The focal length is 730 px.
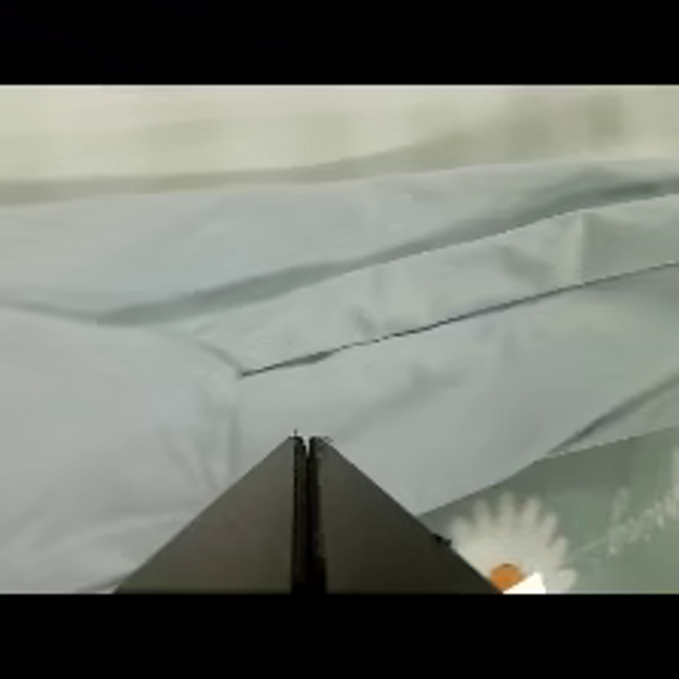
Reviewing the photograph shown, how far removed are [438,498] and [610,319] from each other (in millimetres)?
183

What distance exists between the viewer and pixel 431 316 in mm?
397

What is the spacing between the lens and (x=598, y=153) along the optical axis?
1.580 ft

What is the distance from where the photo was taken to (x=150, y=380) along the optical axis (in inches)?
12.31

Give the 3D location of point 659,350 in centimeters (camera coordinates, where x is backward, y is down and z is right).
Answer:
(-49.9, -0.1, 23.6)

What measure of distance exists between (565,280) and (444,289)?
9.9 cm

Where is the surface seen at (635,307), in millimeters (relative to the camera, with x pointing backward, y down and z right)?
(-489, -29, 214)

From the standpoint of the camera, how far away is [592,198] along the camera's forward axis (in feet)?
1.541

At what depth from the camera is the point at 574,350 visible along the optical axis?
456 mm

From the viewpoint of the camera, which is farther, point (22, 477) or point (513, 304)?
point (513, 304)

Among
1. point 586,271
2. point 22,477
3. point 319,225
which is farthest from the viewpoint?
point 586,271

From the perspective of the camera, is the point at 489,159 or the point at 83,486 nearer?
the point at 83,486

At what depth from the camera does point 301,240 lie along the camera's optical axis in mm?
357

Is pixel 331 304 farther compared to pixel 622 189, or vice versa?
pixel 622 189

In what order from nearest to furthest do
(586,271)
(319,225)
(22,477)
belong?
(22,477)
(319,225)
(586,271)

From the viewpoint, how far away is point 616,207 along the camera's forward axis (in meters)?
0.480

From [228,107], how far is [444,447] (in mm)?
207

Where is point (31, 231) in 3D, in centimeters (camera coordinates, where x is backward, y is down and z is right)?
(-29.1, -4.8, -11.4)

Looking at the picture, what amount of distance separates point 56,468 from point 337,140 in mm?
209

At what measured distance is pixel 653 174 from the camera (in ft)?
1.629

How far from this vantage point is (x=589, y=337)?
0.464 m

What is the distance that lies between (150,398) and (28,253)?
77mm
